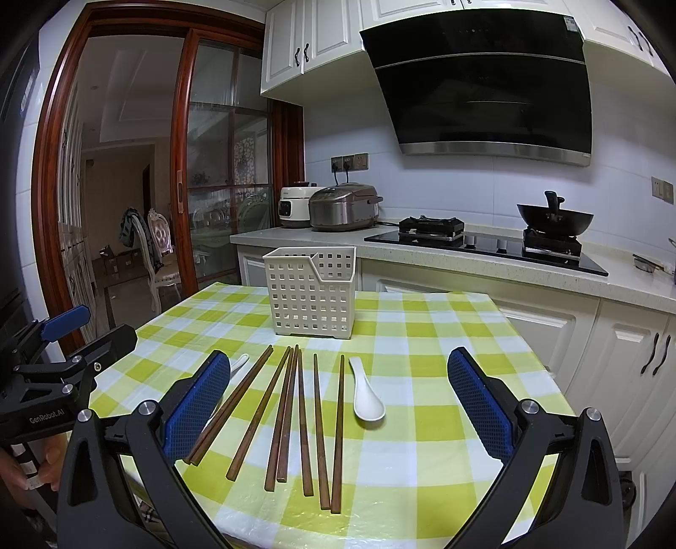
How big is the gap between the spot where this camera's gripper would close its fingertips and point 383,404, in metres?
0.189

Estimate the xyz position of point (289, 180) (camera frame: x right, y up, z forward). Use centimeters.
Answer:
(-34.0, 66.8, 164.4)

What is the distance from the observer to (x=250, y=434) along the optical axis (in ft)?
0.795

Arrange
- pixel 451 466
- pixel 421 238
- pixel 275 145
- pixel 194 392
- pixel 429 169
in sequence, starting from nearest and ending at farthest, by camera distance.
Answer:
pixel 194 392
pixel 451 466
pixel 421 238
pixel 429 169
pixel 275 145

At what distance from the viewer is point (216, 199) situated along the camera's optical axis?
131.7 centimetres

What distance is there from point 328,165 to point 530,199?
45.31 inches

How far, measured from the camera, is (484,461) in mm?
185

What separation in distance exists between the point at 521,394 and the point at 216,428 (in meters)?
0.389

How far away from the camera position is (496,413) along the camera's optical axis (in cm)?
6.6

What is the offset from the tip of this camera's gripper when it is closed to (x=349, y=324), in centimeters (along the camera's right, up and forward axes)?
(1.4, -4.0, 30.6)

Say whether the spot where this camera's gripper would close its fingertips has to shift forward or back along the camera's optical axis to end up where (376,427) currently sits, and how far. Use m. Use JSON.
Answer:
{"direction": "forward", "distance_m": 0.126}

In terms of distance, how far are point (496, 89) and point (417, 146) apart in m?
0.478

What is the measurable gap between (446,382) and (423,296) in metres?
0.331

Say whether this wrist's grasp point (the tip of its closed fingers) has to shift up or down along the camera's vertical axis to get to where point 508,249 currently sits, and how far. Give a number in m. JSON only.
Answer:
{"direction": "up", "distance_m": 0.128}

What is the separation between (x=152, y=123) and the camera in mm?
3136

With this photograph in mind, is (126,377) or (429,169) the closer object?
(126,377)

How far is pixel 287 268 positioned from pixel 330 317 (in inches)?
4.24

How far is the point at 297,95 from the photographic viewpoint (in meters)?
1.281

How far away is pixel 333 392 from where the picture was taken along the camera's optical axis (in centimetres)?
31.8

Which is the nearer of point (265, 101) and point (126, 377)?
point (126, 377)

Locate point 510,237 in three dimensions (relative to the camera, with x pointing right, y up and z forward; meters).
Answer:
(0.741, 0.183, 0.954)

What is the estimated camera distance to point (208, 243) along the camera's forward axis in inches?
52.15

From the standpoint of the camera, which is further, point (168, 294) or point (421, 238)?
point (168, 294)

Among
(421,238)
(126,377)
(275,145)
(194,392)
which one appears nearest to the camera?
(194,392)

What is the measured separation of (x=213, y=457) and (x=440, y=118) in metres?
1.237

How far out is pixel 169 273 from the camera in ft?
6.624

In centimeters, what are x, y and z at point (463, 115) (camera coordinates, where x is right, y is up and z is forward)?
(50.2, 66.6, 82.3)
